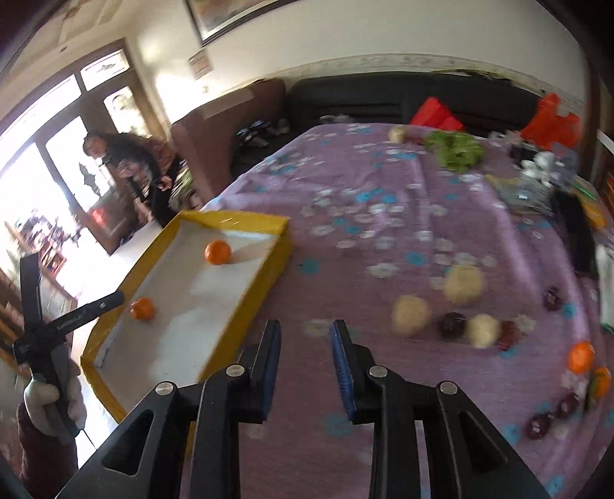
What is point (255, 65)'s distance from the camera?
142.9cm

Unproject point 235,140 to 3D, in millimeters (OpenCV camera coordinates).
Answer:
(-436, -792, 1306)

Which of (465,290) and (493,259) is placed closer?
(465,290)

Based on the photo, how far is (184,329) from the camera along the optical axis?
25.9cm

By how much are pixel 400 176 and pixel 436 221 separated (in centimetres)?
12.9

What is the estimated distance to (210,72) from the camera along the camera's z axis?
1604 millimetres

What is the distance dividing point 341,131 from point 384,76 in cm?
98.0

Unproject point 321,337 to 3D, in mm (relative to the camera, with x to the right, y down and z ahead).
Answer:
(17, 71, 222)

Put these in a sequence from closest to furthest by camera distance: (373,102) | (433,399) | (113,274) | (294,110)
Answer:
(433,399) → (373,102) → (294,110) → (113,274)

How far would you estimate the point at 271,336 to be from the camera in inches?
4.04

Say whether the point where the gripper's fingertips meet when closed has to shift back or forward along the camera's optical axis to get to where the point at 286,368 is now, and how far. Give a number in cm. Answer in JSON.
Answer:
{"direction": "forward", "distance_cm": 7.9}

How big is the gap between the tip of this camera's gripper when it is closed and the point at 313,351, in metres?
0.097

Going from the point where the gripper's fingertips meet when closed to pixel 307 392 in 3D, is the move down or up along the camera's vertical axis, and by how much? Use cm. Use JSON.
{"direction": "down", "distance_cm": 7.7}

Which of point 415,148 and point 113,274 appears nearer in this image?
point 415,148

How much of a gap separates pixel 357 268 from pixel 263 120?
5.226 feet

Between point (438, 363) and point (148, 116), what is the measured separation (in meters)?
3.643

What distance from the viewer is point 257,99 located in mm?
1326

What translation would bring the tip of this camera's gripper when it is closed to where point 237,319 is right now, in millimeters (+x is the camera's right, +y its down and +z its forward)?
(-65, 16, 87)

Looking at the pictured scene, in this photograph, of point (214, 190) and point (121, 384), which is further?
point (214, 190)

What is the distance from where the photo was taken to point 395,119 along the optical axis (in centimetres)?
111.7

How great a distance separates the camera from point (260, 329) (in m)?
0.243

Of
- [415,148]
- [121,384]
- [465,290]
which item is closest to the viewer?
[465,290]

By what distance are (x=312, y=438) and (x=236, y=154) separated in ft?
4.896

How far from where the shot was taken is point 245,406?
0.066 meters

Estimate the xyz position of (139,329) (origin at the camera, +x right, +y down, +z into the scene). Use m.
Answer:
(-0.237, 0.093, 0.269)

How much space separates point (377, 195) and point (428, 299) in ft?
0.633

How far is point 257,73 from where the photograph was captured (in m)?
1.487
